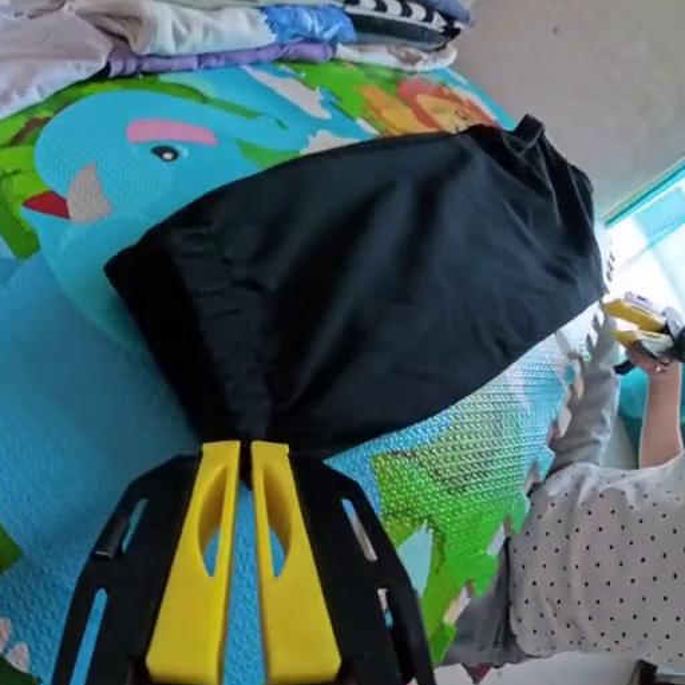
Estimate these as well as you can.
> Given pixel <75, 248> and pixel <126, 448>, return the one closer to the camera. Tell me briefly.
Pixel <126, 448>, I think.
> Please report the distance between the lens and pixel <169, 186>. Answer in a sentence.
It's roughly 28.8 cm from the lens.
> quick q: pixel <142, 359> farther from cam than pixel <471, 543>?
No
> Is pixel <541, 435> more than 21 cm from where the picture was taken?
Yes
> Distance between pixel <142, 359> and pixel <75, 248> please
Answer in a sentence.
The distance is about 10.4 cm.
> Give me the depth of pixel <299, 153>. Tell me briefly.
39.2 cm or so.
